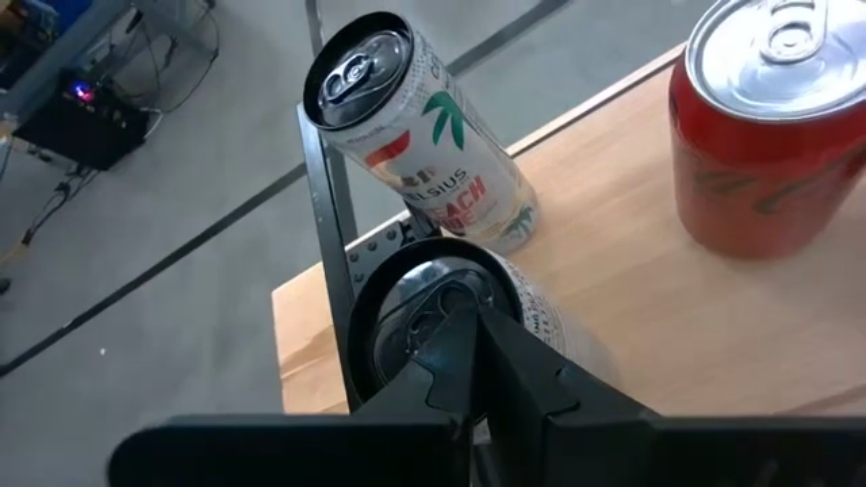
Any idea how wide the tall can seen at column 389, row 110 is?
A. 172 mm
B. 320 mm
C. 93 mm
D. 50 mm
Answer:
D
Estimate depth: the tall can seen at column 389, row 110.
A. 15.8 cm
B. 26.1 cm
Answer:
A
